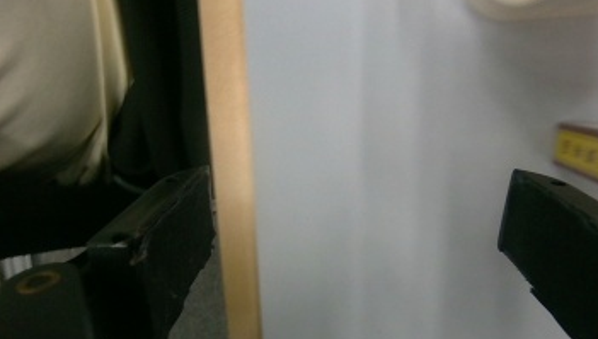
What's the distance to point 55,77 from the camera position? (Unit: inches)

10.0 inches

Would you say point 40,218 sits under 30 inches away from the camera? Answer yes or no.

Yes

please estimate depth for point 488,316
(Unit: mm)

221 millimeters

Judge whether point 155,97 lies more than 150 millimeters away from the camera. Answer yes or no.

Yes

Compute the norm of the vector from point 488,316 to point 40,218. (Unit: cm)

34.8 centimeters

